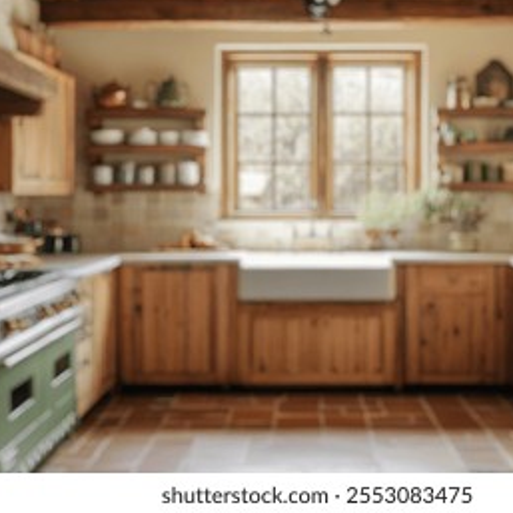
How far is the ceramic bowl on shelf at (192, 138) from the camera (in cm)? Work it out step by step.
Opposite edges: (180, 138), (207, 138)
Physical span ≈ 17.8 cm
Span in the image = 207 − 180 = 27 px
Focal length ≈ 890 px
Depth = focal length × physical span ÷ span in the image = 890 × 17.8 ÷ 27 = 586.7 cm
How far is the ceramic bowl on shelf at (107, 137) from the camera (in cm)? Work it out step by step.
Opposite edges: (90, 136), (124, 136)
Physical span ≈ 21.8 cm
Span in the image = 124 − 90 = 34 px
Depth = focal length × physical span ÷ span in the image = 890 × 21.8 ÷ 34 = 570.6 cm
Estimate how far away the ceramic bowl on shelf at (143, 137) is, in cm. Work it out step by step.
Opposite edges: (129, 137), (157, 137)
Physical span ≈ 17.9 cm
Span in the image = 157 − 129 = 28 px
Depth = focal length × physical span ÷ span in the image = 890 × 17.9 ÷ 28 = 569.0 cm
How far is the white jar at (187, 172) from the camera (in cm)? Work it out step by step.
Opposite edges: (189, 160), (189, 187)
Physical span ≈ 17.1 cm
Span in the image = 187 − 160 = 27 px
Depth = focal length × physical span ÷ span in the image = 890 × 17.1 ÷ 27 = 563.7 cm
